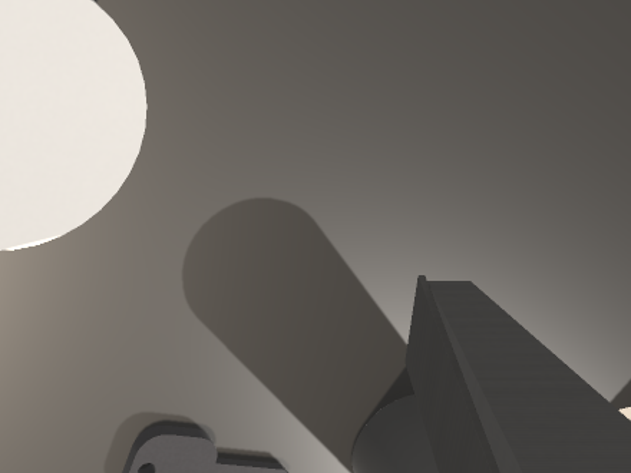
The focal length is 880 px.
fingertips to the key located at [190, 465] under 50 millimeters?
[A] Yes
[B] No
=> [B] No
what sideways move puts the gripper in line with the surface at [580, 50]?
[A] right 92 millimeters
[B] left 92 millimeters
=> [A] right 92 millimeters
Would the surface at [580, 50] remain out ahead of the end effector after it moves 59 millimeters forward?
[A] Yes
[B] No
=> [A] Yes
